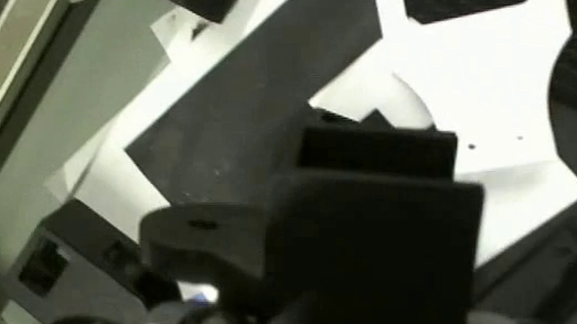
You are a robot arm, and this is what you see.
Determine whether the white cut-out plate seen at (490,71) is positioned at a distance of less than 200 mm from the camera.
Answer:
No.
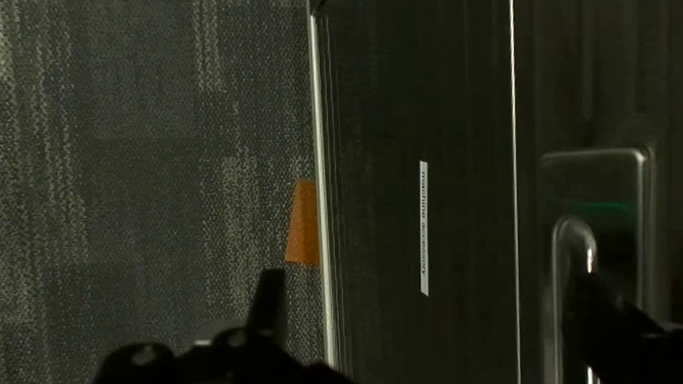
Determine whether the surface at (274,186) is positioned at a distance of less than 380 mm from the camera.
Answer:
No.
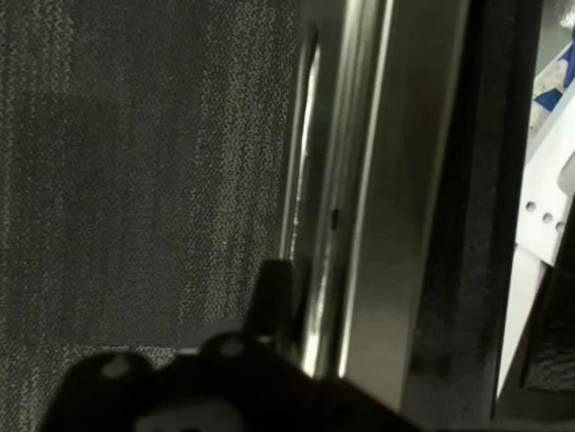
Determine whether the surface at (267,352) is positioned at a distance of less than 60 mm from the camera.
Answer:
No.
